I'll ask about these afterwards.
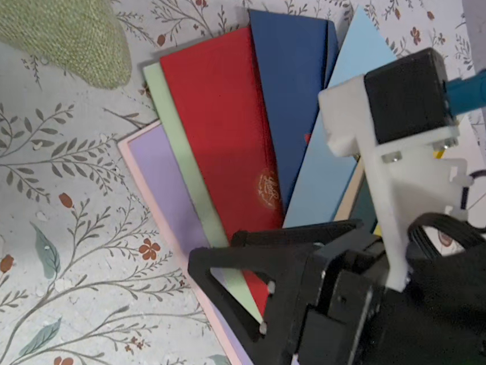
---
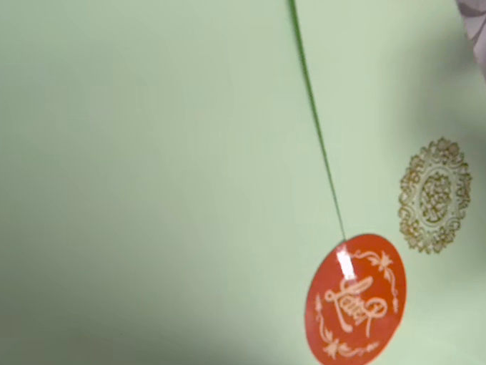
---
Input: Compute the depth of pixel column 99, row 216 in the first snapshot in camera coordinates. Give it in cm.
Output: 22.0 centimetres.
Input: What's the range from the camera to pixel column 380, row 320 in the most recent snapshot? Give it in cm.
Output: 10.0 centimetres.
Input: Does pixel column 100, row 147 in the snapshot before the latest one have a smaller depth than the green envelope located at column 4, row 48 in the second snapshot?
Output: No.
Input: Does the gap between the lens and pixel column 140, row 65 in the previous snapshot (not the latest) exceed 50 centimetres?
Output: No.
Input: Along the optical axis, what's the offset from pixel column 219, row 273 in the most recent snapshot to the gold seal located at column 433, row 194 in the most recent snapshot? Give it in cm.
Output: 2.4 centimetres.
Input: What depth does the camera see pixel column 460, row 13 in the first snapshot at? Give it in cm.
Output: 52.1 centimetres.
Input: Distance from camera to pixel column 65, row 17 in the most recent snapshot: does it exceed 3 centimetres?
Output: Yes.
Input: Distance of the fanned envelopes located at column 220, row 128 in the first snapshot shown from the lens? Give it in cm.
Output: 28.7 centimetres.
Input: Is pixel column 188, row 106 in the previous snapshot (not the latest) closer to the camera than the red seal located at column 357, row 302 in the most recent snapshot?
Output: No.
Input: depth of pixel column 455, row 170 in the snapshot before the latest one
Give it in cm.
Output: 20.0 centimetres.
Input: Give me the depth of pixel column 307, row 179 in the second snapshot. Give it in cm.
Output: 8.8 centimetres.
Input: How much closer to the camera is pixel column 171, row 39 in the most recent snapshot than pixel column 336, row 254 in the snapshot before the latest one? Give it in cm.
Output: 11.2 centimetres.
